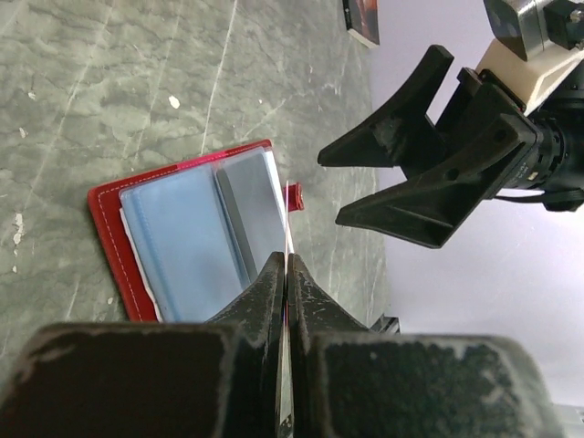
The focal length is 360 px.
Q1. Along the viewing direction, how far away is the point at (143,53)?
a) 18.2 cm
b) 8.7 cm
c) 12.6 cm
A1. a

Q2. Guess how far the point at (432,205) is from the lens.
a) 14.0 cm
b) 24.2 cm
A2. b

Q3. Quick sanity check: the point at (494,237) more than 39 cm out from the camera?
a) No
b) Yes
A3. b

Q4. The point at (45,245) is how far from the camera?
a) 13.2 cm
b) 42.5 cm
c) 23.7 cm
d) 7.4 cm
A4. a

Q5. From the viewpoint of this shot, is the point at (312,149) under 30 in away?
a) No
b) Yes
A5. b

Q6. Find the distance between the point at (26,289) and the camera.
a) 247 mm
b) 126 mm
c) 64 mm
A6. b

